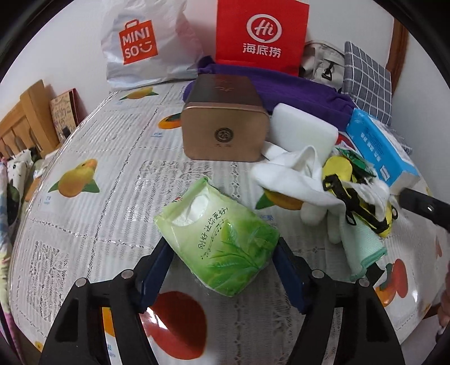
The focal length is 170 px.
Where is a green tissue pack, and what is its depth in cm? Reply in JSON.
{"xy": [222, 241], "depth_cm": 9.2}
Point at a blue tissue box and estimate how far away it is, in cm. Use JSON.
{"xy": [361, 126], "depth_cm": 21.1}
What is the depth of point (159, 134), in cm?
20.8
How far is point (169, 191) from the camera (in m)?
0.155
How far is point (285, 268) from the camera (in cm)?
8.7
